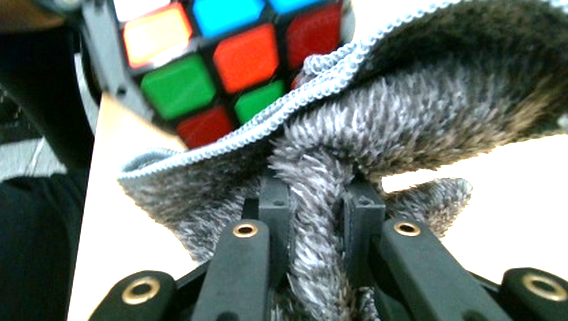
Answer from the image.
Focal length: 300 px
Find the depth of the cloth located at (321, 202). The cloth located at (321, 202) is at a depth of 3.2in.
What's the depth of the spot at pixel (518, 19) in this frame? The estimated depth of the spot at pixel (518, 19) from the camera is 2.7in.
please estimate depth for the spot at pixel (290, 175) The spot at pixel (290, 175) is at a depth of 3.4in.
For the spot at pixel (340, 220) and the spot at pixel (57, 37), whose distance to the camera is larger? In terms of distance to the camera, between the spot at pixel (340, 220) and the spot at pixel (57, 37) the larger belongs to the spot at pixel (57, 37).
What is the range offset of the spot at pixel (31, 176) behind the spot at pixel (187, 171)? From the viewpoint, the spot at pixel (31, 176) is farther than the spot at pixel (187, 171) by approximately 8.5in.
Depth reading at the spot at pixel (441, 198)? The spot at pixel (441, 198) is at a depth of 3.9in.
